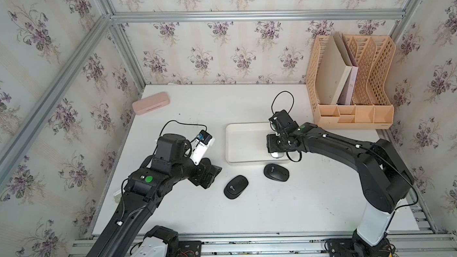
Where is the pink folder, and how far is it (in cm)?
(346, 98), 100.3 cm
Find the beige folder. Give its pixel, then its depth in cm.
(334, 65), 100.3 cm
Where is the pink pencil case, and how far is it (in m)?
(145, 104), 1.115 m
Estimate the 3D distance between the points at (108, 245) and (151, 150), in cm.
20.6
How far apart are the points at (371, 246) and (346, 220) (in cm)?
18.9
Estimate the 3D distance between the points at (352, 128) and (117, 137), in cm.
102.8
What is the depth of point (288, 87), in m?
1.234
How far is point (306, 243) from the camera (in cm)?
77.7
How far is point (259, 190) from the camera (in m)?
0.876
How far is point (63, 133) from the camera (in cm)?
74.4
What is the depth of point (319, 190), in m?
0.882
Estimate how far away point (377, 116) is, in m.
1.066
